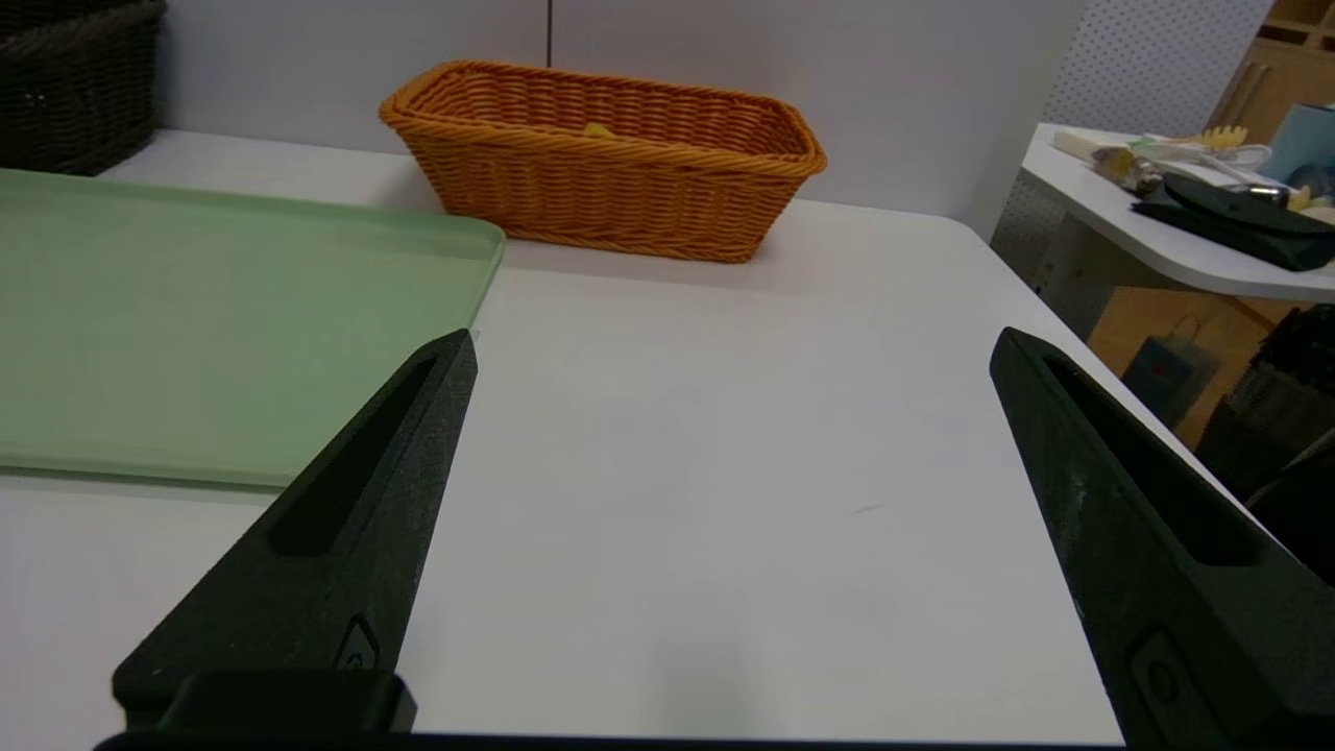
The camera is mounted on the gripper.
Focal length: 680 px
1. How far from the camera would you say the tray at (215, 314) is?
35.8 centimetres
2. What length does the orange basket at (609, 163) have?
25.2 centimetres
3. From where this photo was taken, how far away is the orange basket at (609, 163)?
42.5 centimetres
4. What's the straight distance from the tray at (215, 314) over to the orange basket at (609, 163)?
23.8 centimetres
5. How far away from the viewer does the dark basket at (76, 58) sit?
44.2 centimetres
